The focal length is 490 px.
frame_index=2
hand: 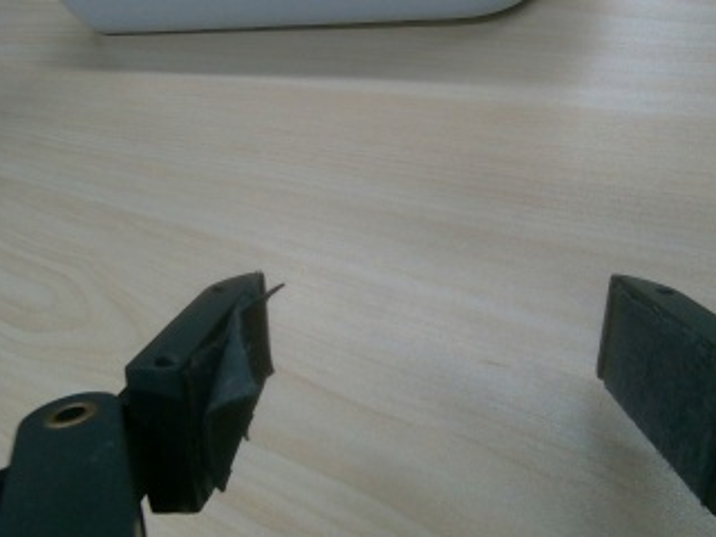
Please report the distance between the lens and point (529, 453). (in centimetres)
11.9 cm
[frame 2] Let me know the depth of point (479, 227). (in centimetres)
15.6 cm
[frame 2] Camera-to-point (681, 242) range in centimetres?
13.1 cm
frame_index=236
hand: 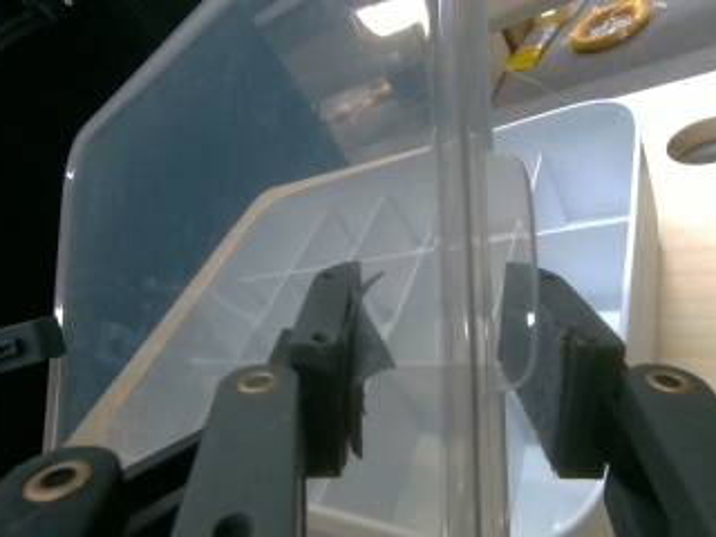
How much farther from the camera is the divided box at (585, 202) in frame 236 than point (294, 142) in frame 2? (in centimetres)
10.8 cm
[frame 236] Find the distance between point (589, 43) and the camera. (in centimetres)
155.5 cm
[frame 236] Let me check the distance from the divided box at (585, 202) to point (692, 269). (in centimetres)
8.3 cm
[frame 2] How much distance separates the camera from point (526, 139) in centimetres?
16.6 cm
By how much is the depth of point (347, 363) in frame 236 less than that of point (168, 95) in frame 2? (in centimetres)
17.8 cm
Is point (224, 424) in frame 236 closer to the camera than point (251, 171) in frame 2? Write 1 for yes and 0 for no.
1
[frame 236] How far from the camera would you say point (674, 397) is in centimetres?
6.4 cm
